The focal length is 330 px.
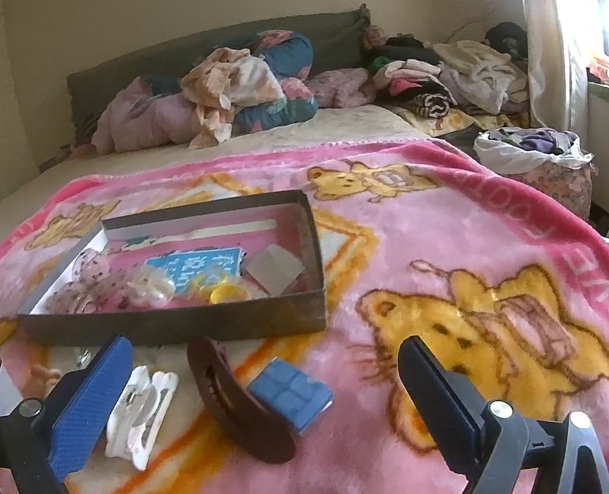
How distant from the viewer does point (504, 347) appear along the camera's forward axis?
20.3cm

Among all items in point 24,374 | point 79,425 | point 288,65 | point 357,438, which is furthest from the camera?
point 288,65

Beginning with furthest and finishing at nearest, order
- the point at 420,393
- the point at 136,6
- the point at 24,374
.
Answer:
1. the point at 136,6
2. the point at 24,374
3. the point at 420,393

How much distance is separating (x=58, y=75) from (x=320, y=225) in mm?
2770

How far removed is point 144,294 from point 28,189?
55.91 inches

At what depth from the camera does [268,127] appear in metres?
1.19

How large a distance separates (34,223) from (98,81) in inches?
71.81

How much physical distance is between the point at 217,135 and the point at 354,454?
1.11 m

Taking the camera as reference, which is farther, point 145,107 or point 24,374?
point 145,107

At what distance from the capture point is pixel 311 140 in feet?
3.03

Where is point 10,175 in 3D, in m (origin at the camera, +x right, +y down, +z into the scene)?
(-2.421, -0.614, 1.877)

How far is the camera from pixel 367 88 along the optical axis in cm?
158.5

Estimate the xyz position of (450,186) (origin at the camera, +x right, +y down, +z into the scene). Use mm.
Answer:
(227, -91, 467)

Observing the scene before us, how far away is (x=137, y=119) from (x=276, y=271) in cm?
132.8

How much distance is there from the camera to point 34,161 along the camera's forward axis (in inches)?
84.81

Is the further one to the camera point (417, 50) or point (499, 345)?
point (417, 50)

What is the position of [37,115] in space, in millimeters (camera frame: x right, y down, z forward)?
(-2244, -1150, 1958)

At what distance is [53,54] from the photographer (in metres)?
1.73

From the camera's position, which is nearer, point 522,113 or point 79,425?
point 79,425

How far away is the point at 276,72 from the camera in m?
1.22

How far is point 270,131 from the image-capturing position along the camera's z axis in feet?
3.78

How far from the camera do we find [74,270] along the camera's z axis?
0.30 m

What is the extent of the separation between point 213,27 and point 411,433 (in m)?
2.40
